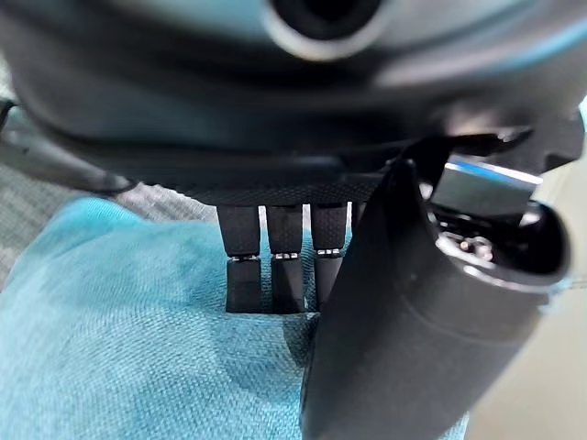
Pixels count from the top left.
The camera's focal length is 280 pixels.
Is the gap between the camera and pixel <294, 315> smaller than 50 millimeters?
no

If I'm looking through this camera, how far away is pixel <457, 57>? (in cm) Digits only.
4.6

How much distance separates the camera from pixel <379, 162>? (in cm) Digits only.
6.5

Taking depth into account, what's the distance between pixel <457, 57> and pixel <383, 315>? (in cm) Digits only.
5.0

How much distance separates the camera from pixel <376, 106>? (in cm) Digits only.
5.1

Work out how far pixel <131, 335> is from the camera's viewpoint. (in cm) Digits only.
10.3

